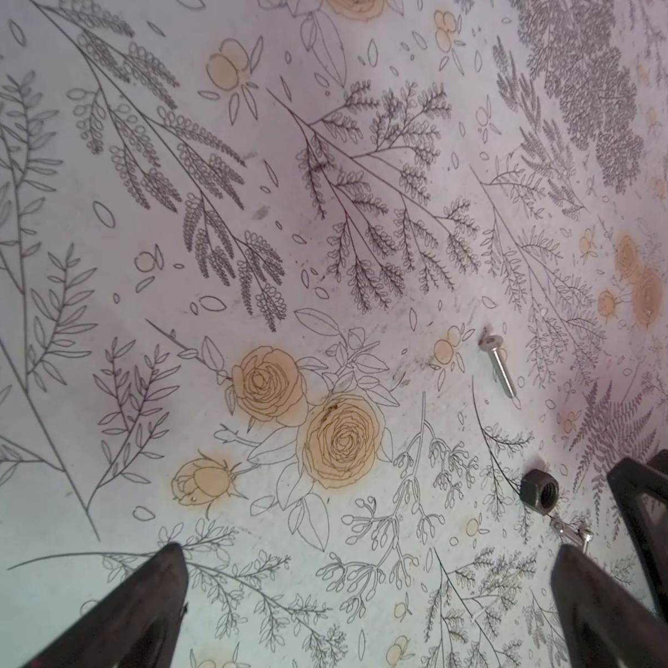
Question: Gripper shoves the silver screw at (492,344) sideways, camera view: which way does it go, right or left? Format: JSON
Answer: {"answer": "right"}

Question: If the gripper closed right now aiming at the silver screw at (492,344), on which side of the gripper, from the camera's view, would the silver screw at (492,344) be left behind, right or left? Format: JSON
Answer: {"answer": "right"}

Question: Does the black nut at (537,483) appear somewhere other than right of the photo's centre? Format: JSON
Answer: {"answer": "no"}

